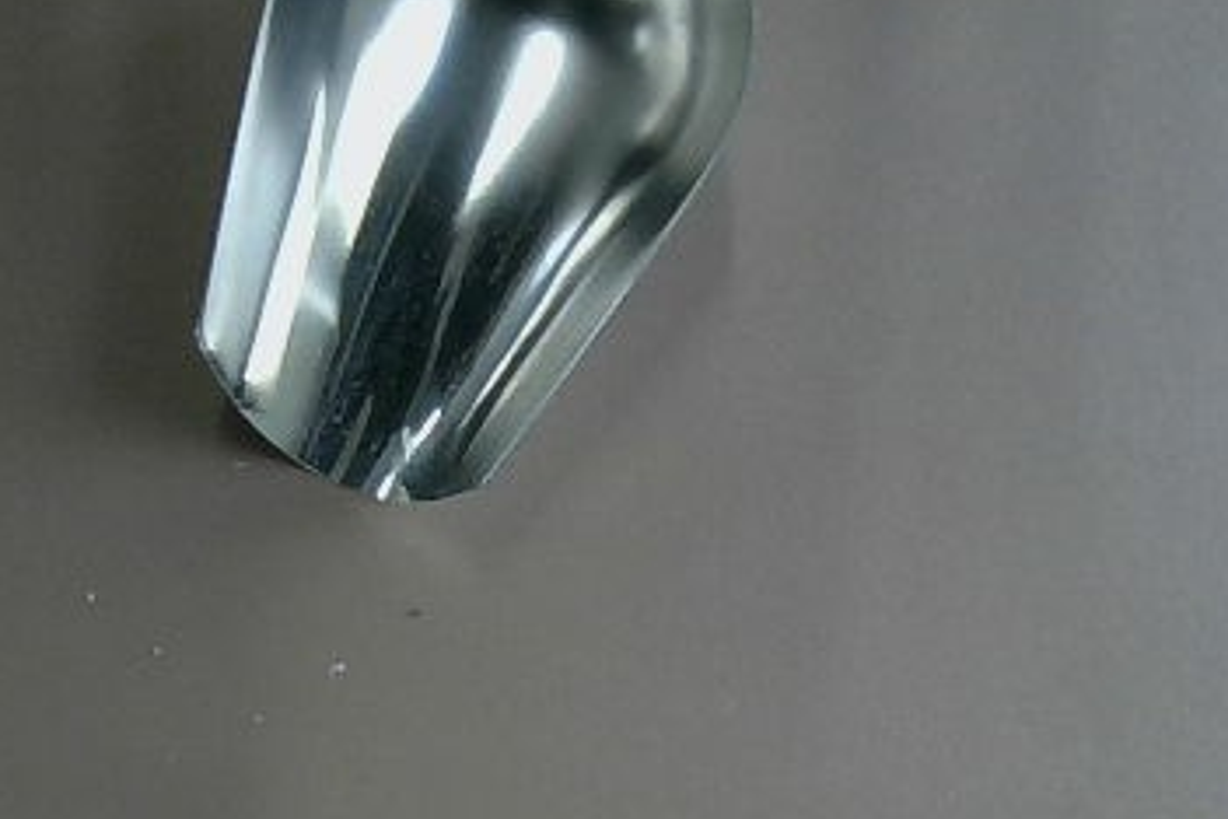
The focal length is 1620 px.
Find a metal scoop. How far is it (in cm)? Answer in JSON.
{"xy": [509, 19], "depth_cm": 33.9}
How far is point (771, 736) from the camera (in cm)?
36.3
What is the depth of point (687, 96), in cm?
34.0
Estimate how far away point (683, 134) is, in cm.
33.8
